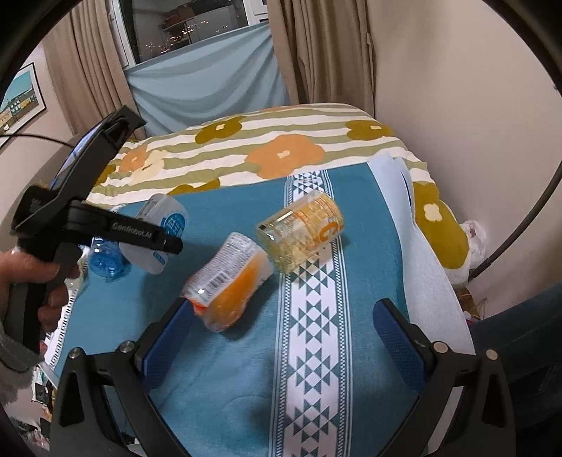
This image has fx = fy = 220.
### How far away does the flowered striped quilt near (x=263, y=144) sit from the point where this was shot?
The camera's distance to the flowered striped quilt near (x=263, y=144) comes out to 0.810 meters.

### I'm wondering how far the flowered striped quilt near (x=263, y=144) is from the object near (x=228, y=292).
The segment joining the object near (x=228, y=292) and the flowered striped quilt near (x=263, y=144) has a length of 0.763 meters.

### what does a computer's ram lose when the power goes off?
the data stored in it

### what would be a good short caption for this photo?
gripper over a bedroom table

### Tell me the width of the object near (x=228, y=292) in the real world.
The true width of the object near (x=228, y=292) is 0.052 meters.

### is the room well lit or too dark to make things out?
well lit

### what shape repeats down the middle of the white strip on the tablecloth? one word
diamonds

